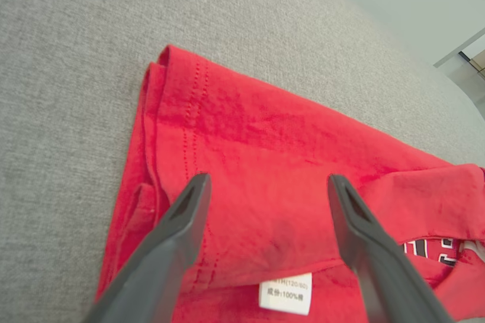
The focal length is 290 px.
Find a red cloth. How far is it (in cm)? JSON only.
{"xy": [265, 200], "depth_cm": 13.1}
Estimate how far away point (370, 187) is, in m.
0.184
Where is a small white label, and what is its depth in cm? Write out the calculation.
Position in the image: (285, 293)
Opposite edges: (284, 278), (284, 312)
Apparent size = 312 - 278 = 34 px
Physical size ≈ 1.4 cm
Depth = focal length · physical size / apparent size = 290 · 1.4 / 34 = 11.9 cm
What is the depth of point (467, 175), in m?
0.225
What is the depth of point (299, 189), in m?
0.147
